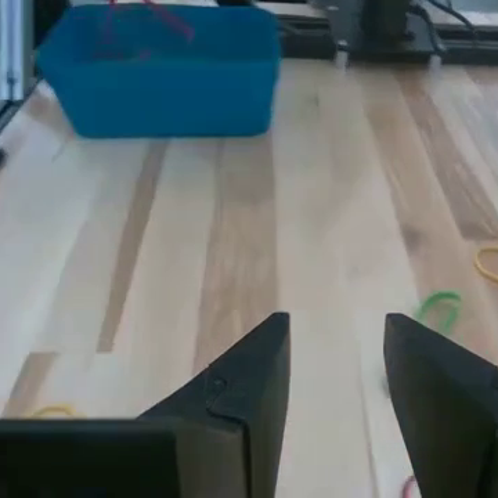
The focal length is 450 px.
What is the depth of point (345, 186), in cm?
35.0
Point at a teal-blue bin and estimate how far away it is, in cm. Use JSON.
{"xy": [145, 80], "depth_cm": 34.1}
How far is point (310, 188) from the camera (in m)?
0.346
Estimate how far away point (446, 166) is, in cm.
37.7
